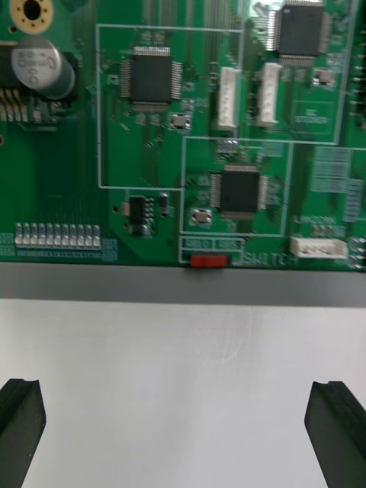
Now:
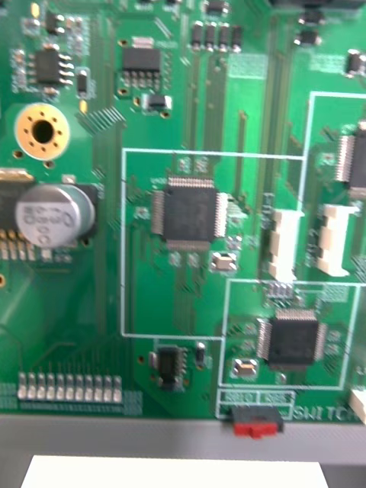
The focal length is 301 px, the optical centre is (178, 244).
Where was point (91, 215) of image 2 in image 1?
[72, 78]
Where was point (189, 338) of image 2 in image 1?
[154, 189]
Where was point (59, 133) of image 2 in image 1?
[45, 10]
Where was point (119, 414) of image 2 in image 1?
[98, 259]
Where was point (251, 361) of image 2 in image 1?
[206, 210]
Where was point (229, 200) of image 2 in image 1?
[182, 67]
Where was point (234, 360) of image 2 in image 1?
[192, 209]
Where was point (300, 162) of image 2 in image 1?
[239, 34]
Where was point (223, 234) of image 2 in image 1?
[178, 97]
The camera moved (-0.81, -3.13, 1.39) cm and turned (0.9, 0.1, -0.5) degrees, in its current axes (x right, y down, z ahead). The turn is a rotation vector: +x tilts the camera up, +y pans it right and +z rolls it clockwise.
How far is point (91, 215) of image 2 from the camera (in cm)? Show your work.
In image 1: (72, 78)
Lens distortion: small
With the camera's turn undone = (72, 78) rotated by (-0.9, -0.1, 0.5) degrees = (74, 83)
Shift in y = 83 − 215 = -132 px
Pixels from centre = 83 − 244 = -161 px
Depth = (focal length × move down − pixels from centre × move ahead) ÷ shift = (301 × (-3.13) − (-161) × 1.39) ÷ (-132) = (-942.13 − (-223.79)) ÷ (-132) = -718.34 ÷ (-132) = 5.4 cm
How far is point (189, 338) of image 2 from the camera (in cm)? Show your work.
In image 1: (154, 189)
Lens distortion: small
With the camera's turn undone = (154, 189) rotated by (-0.9, -0.1, 0.5) degrees = (154, 194)
Shift in y = 194 − 338 = -144 px
Pixels from centre = 194 − 244 = -50 px
Depth = (focal length × move down − pixels from centre × move ahead) ÷ shift = (301 × (-3.13) − (-50) × 1.39) ÷ (-144) = (-942.13 − (-69.5)) ÷ (-144) = -872.63 ÷ (-144) = 6.1 cm
